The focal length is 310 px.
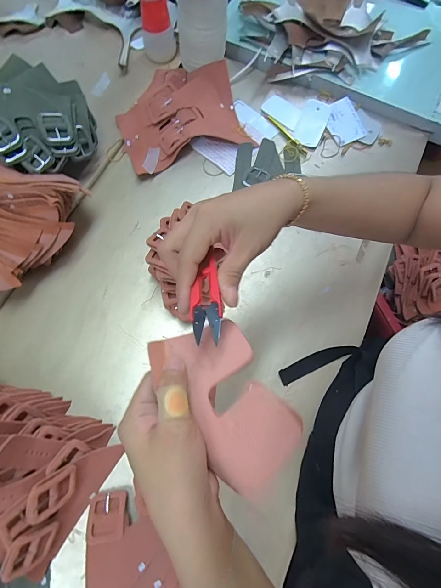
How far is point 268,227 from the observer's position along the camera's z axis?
24.8cm

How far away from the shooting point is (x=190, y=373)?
241 mm

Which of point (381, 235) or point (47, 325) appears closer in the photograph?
point (381, 235)

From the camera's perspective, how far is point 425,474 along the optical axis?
19.9cm

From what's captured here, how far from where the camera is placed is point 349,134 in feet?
1.923

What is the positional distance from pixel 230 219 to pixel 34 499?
1.146 ft

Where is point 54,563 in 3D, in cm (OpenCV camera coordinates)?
(-20.2, 32.7, 37.2)

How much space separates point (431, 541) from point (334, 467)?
0.671 ft

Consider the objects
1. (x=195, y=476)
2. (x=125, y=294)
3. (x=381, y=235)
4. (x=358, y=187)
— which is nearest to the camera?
(x=195, y=476)

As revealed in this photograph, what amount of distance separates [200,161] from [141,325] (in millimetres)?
322

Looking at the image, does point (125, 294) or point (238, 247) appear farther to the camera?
point (125, 294)

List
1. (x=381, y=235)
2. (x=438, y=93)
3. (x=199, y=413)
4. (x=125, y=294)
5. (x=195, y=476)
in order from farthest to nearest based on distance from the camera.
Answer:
(x=438, y=93)
(x=125, y=294)
(x=381, y=235)
(x=199, y=413)
(x=195, y=476)

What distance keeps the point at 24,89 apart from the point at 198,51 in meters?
0.302

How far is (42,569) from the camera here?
360mm

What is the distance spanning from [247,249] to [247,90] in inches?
20.81

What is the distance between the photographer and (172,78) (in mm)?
585

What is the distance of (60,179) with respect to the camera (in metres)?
0.445

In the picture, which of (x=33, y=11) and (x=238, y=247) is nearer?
(x=238, y=247)

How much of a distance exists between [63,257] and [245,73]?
519 mm

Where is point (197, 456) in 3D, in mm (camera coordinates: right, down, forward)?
(-16, 110, 206)

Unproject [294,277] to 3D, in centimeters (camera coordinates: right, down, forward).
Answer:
(12.3, -2.8, 50.7)

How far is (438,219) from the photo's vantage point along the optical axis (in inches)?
12.25

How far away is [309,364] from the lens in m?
0.451
